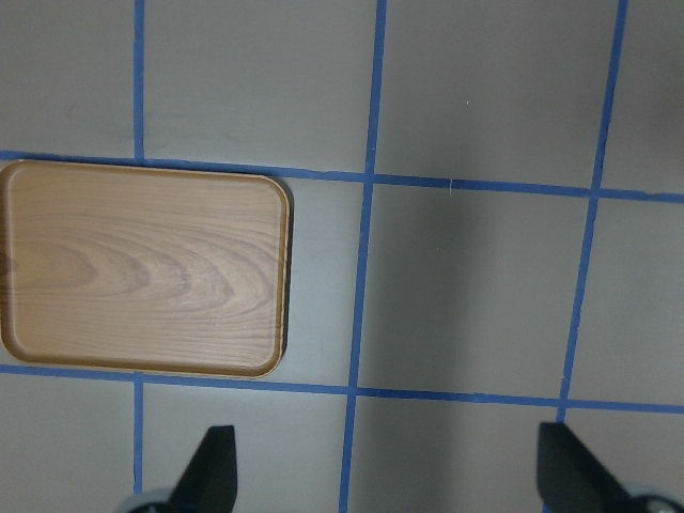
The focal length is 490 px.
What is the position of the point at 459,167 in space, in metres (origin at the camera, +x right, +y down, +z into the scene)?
(0.118, -0.093, 0.522)

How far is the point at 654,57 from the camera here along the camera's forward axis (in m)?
0.505

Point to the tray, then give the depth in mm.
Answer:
(144,268), 535 mm

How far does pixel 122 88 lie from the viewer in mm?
507

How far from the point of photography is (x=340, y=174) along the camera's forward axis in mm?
522

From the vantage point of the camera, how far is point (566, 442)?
13.1 centimetres

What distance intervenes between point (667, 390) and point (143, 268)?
60.4 centimetres

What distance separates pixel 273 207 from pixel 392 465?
0.327 m

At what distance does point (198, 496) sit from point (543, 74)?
519 mm

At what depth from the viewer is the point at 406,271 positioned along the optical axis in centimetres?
53.9

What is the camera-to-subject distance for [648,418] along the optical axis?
1.865 ft

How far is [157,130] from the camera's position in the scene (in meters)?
0.514

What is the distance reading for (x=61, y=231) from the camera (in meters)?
0.528

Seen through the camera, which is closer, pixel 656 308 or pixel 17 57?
pixel 17 57

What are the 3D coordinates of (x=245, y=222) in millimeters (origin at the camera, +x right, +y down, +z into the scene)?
(-108, -35, 528)

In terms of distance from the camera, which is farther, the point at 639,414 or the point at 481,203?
the point at 639,414

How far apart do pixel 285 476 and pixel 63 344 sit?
0.292 metres
